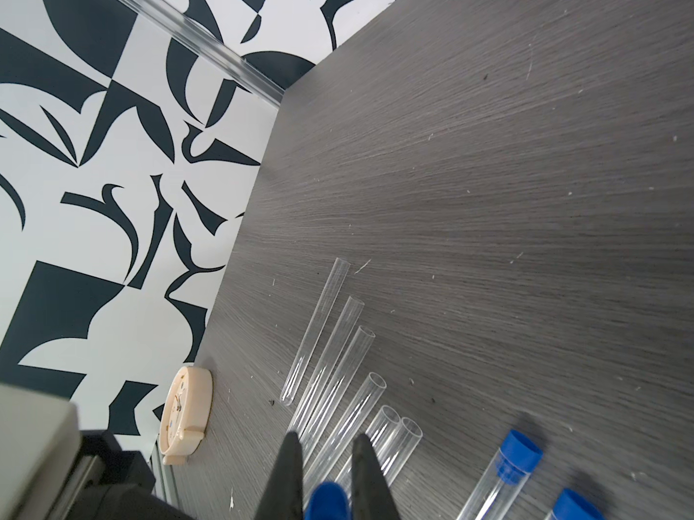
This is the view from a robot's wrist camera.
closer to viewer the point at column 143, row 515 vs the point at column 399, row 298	point at column 143, row 515
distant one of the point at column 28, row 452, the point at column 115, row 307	point at column 115, row 307
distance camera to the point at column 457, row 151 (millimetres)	268
